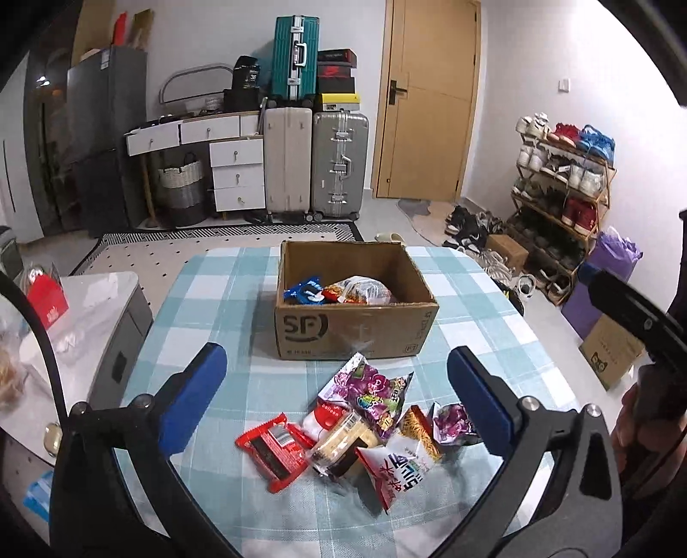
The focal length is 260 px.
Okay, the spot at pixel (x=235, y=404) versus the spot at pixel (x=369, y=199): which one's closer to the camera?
the spot at pixel (x=235, y=404)
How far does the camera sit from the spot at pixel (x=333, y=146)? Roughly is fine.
1.8 meters
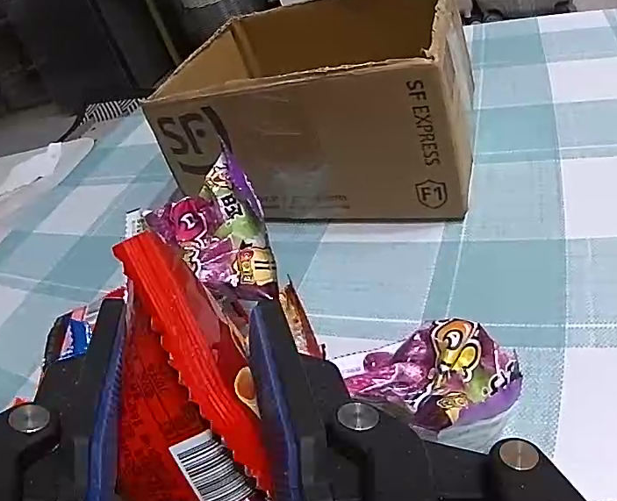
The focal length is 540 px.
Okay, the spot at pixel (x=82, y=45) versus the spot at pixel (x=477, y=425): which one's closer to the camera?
the spot at pixel (x=477, y=425)
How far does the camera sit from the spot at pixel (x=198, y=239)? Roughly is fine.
0.3 meters
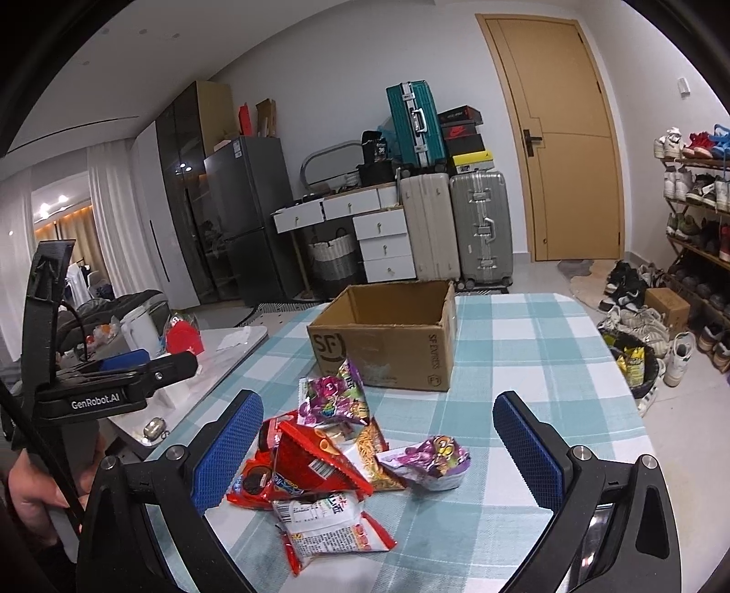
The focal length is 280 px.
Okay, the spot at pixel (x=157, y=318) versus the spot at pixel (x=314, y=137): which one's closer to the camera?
the spot at pixel (x=157, y=318)
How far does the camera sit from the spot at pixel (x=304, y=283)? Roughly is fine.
2.7 meters
